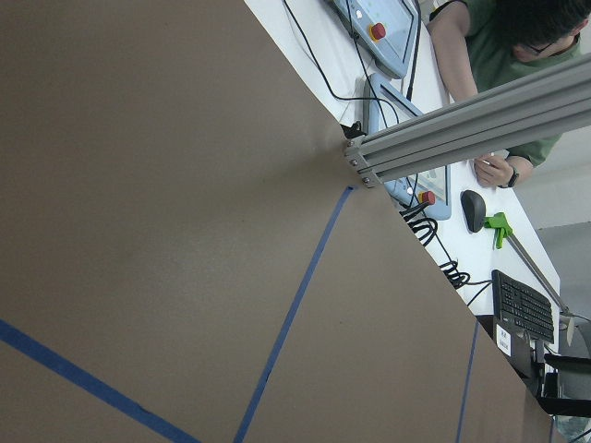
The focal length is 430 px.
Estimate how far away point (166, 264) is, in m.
0.357
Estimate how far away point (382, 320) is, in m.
0.563
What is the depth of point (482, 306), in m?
1.044
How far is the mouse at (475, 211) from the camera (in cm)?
107.0
